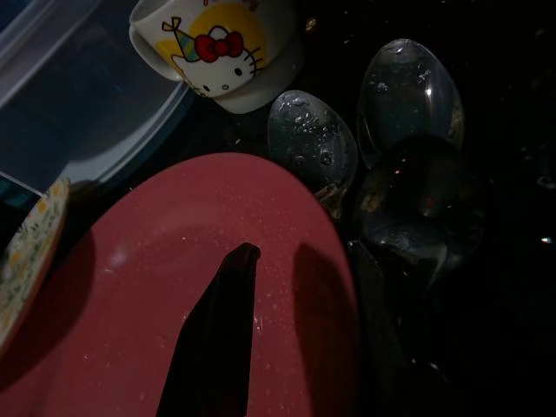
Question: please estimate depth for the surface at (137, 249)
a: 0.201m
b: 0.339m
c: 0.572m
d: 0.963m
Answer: a

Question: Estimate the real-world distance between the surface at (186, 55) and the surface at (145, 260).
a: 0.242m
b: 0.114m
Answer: b

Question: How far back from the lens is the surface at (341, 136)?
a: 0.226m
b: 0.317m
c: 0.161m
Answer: c

